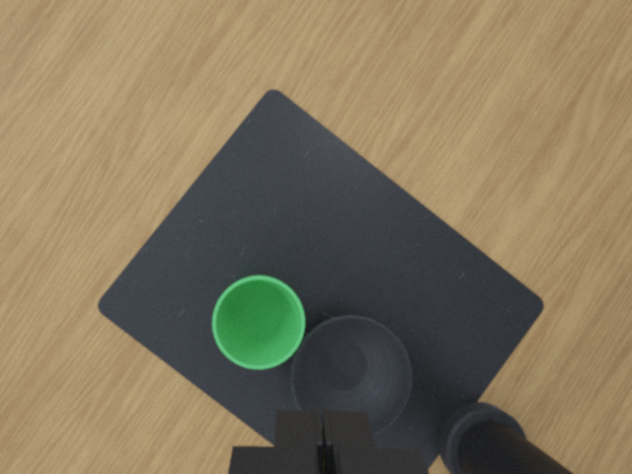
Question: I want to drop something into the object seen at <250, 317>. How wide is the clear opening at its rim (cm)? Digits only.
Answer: 7.7

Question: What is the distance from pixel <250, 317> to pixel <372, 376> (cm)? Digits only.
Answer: 14.6

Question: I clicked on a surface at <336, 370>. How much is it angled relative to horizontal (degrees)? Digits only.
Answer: 0

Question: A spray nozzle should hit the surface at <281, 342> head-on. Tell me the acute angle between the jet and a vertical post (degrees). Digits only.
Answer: 80

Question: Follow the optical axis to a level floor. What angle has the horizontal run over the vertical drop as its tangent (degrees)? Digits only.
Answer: 8

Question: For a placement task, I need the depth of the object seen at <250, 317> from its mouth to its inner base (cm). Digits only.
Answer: 7.0

